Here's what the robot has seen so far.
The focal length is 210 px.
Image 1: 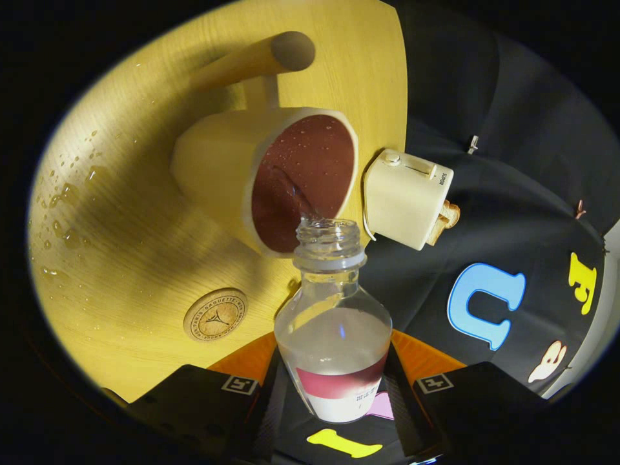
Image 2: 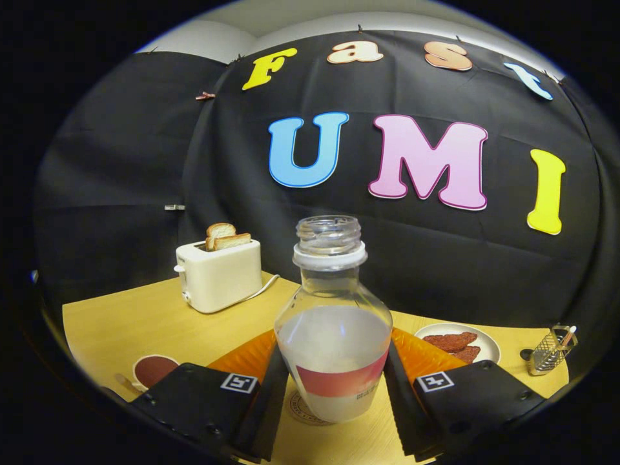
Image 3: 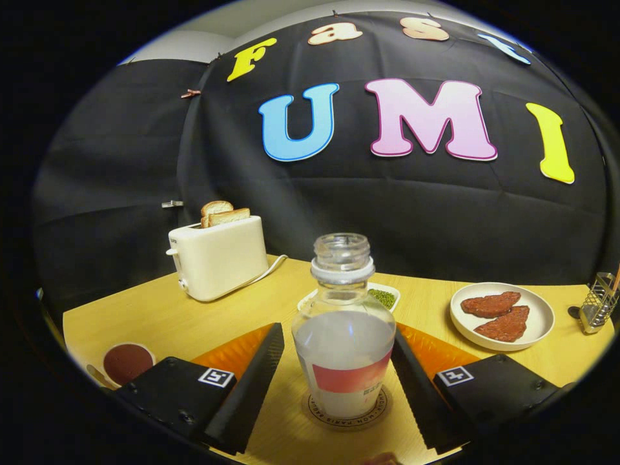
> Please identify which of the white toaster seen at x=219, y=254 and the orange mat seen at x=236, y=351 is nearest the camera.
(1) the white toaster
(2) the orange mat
2
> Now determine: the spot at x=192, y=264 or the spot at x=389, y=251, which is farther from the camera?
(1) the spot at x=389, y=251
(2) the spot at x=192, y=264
1
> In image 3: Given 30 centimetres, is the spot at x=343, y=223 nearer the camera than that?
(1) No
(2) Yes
1
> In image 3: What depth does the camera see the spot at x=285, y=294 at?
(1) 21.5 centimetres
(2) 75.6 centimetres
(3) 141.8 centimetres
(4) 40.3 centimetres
4
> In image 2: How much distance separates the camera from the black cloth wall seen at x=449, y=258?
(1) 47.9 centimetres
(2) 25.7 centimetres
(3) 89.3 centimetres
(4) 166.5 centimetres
1
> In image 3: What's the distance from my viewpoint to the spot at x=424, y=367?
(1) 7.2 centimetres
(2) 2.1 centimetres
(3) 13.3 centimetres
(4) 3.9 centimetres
1
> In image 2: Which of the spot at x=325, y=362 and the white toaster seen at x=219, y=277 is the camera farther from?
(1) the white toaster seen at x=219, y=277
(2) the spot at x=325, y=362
1
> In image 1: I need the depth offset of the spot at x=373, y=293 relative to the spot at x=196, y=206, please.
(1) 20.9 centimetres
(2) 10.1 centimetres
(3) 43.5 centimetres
3
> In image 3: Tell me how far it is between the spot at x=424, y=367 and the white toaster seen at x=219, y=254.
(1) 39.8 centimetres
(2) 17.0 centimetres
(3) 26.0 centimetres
1
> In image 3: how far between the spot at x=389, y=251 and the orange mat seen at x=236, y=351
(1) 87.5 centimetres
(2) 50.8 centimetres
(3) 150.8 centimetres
2
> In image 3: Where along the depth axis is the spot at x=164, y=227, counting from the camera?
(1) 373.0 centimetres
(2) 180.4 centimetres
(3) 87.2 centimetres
3
